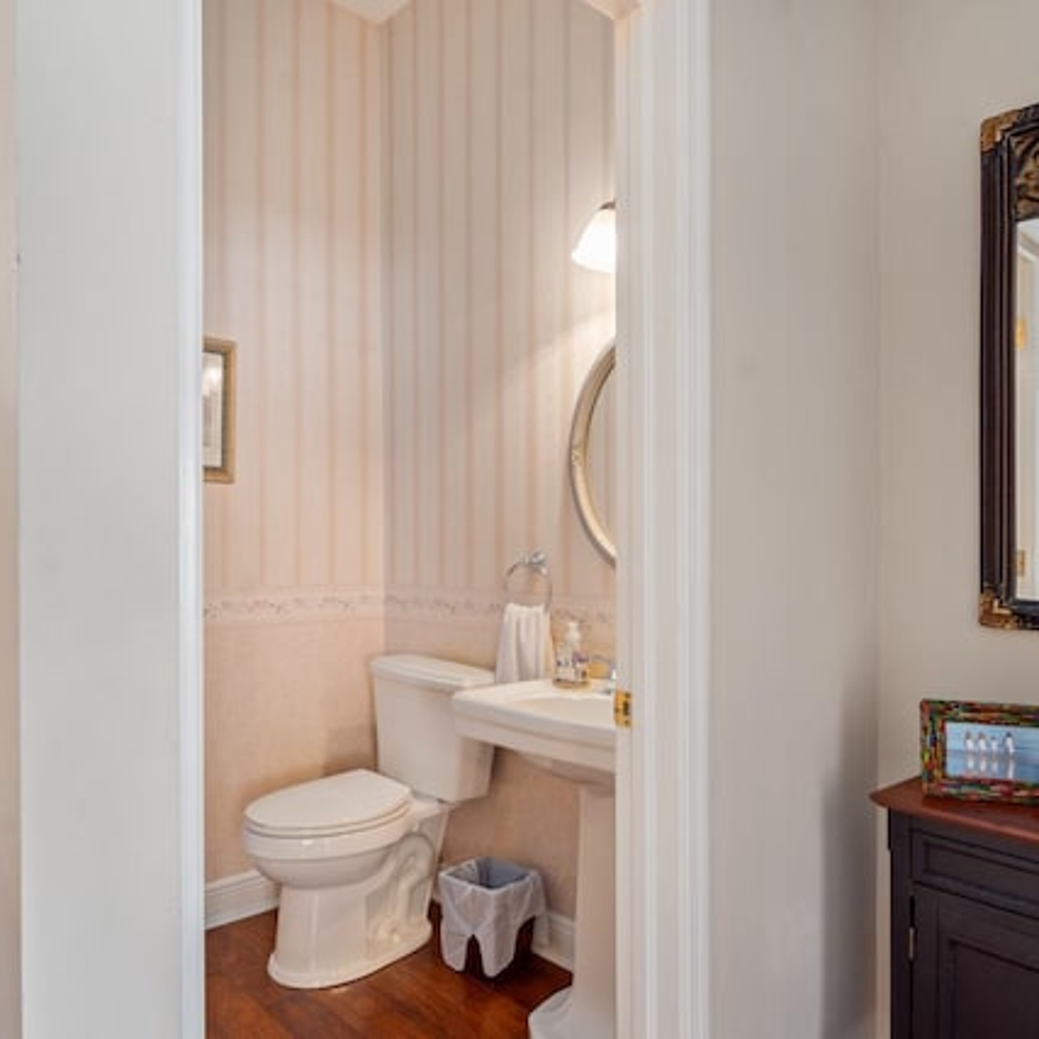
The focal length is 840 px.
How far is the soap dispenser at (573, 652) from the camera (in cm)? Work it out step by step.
Opposite edges: (572, 618), (570, 687)
Real size ≈ 18.6 cm
Size in pixels = √((572 − 570)² + (687 − 618)²) = 69 px
Depth = focal length × real size / size in pixels = 840 × 18.6 / 69 = 226.4 cm
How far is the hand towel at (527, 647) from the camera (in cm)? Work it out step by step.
Opposite edges: (517, 602), (517, 682)
Real size ≈ 22.5 cm
Size in pixels = 682 − 602 = 80 px
Depth = focal length × real size / size in pixels = 840 × 22.5 / 80 = 236.2 cm
